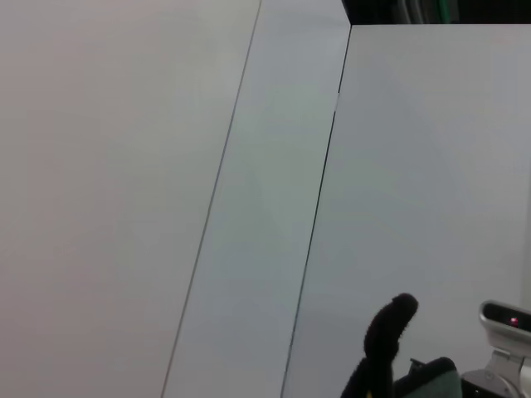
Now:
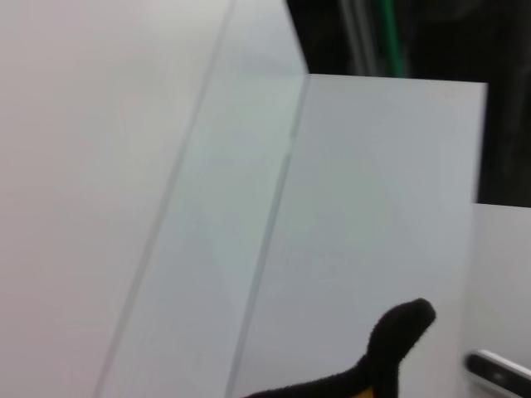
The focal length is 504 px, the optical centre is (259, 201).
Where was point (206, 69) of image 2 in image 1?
[251, 31]
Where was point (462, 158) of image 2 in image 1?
[516, 105]
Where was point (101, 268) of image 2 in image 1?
[165, 230]
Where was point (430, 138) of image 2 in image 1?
[482, 85]
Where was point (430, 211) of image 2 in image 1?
[482, 162]
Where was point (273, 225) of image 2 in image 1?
[321, 182]
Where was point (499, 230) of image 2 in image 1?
out of view
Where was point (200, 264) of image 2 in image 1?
[253, 223]
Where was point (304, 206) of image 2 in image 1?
[352, 162]
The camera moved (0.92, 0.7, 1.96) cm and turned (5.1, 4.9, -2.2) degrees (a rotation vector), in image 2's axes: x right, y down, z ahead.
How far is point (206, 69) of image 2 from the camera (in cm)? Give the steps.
In image 1: (251, 31)
Lens distortion: small
Corrected for the turn = (251, 31) rotated by (-5.1, -4.9, 2.2) degrees = (214, 78)
Shift in y = 78 - 69 = 9 px, too small to triangulate
Depth by eye ≈ 66.4 cm
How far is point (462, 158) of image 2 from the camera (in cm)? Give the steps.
In image 1: (516, 105)
Lens distortion: small
Corrected for the turn = (516, 105) rotated by (-5.1, -4.9, 2.2) degrees = (464, 162)
Shift in y = 162 - 158 = 4 px, too small to triangulate
Depth by eye ≈ 93.5 cm
